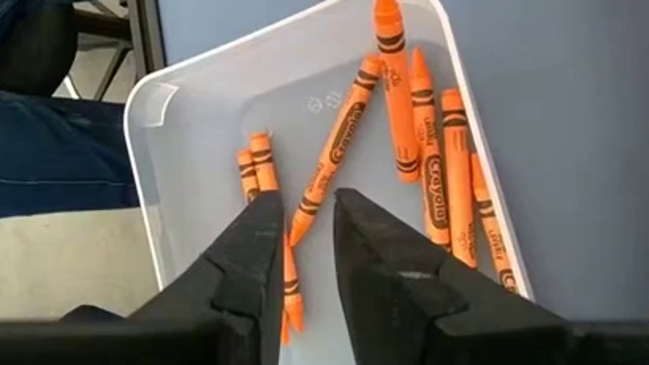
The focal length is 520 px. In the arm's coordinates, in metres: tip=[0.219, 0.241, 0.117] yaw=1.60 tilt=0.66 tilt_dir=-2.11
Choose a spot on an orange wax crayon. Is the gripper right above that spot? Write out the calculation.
Orange wax crayon: at (390, 38)
Where the gripper would land: (442, 168)
Gap right in the picture: about -0.004 m
Gap up in the picture: about 0.044 m
Picture right, in the arm's axes = (cos(yaw), sin(yaw)) = (cos(1.60), sin(1.60)) = (-0.029, 1.000)
Picture up, in the arm's axes = (-sin(yaw), cos(yaw)) = (-1.000, -0.029)
Move = gap right * picture right + gap up * picture up = -0.004 * (-0.029, 1.000) + 0.044 * (-1.000, -0.029) = (-0.044, -0.005) m
Target = tip + move = (0.219, 0.241) + (-0.044, -0.005) = (0.175, 0.236) m
Length of the move = sqrt((-0.044)^2 + (-0.005)^2) = 0.044 m
Lined up (within 0.02 m)? 0.044 >= 0.02, so no
